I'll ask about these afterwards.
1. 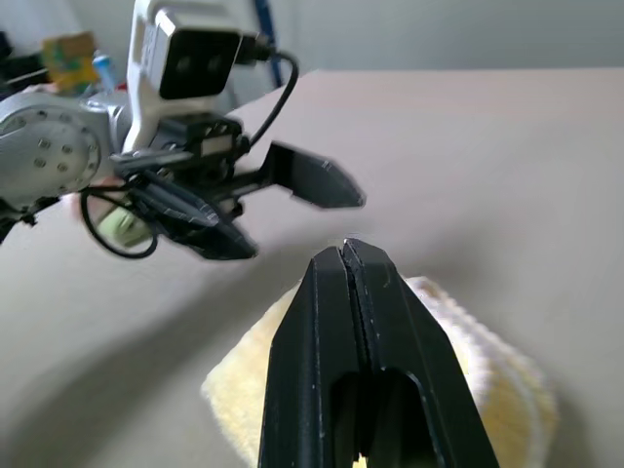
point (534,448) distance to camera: 163 millimetres
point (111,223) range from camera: 422 millimetres
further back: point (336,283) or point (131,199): Point (131,199)
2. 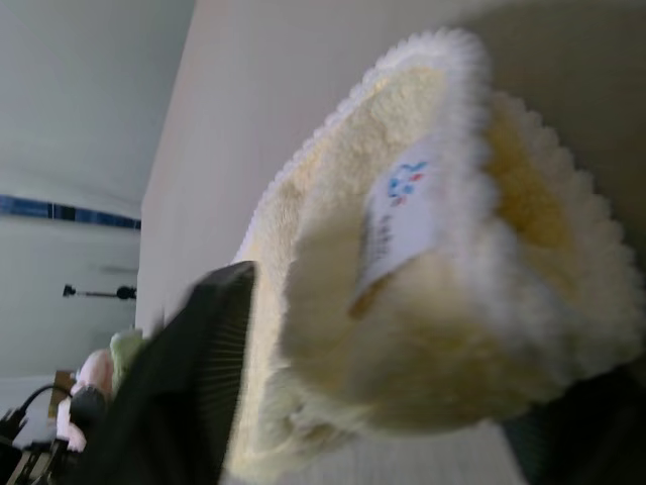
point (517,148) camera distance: 87 millimetres
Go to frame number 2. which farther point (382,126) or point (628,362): Point (382,126)
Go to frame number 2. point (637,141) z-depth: 78 millimetres
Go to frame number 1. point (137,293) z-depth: 351 millimetres
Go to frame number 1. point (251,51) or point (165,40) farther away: Point (251,51)
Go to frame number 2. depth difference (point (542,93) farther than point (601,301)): 26 millimetres
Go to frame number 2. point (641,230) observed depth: 76 millimetres
